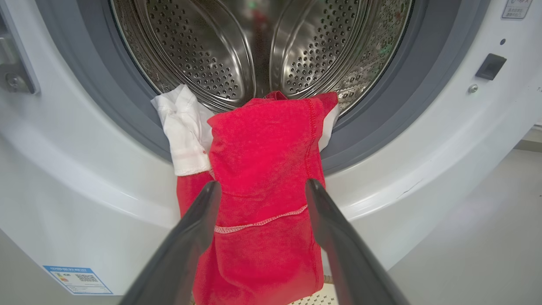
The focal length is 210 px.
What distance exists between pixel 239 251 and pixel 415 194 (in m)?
0.227

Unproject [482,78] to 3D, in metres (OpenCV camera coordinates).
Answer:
(0.205, -0.072, 0.197)

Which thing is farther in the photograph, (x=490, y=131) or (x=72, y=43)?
(x=490, y=131)

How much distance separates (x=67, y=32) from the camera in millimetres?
142

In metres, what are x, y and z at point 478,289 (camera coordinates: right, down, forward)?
(0.511, 0.339, 0.497)

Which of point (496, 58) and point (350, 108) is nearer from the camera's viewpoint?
point (496, 58)

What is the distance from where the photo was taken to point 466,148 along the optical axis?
0.762ft

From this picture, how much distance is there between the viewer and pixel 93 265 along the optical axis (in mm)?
322

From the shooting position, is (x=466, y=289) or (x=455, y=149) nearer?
(x=455, y=149)

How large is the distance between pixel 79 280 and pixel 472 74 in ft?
2.055

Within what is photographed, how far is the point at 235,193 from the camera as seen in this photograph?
194 mm

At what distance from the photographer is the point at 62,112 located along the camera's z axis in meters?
0.181

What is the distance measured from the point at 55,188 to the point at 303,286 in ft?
0.979

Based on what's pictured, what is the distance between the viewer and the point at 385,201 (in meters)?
0.278

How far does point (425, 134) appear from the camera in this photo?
0.772 feet

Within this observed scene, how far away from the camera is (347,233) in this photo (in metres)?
0.069

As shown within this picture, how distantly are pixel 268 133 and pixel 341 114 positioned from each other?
131mm

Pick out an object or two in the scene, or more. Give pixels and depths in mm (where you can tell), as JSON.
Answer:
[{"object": "clothes", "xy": [261, 205], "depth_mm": 209}, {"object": "steel drum", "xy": [261, 44]}, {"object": "blue sticker", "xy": [77, 279], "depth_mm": 348}]
